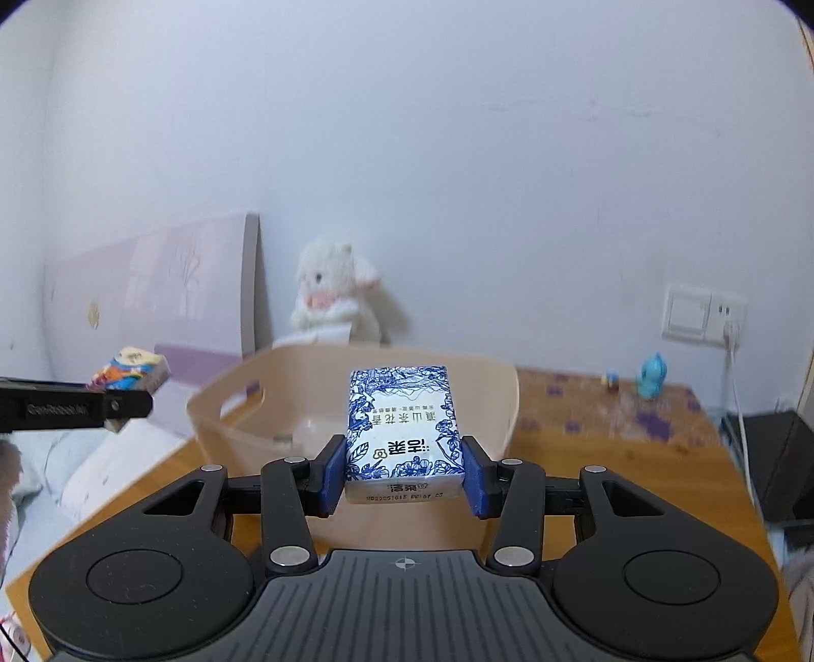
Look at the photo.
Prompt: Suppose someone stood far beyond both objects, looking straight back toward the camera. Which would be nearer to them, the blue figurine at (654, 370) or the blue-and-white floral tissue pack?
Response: the blue figurine

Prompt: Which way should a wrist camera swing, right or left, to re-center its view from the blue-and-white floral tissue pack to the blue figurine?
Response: right

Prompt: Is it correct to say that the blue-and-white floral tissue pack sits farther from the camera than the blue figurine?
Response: no

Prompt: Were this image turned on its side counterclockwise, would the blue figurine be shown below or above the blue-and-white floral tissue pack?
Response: above

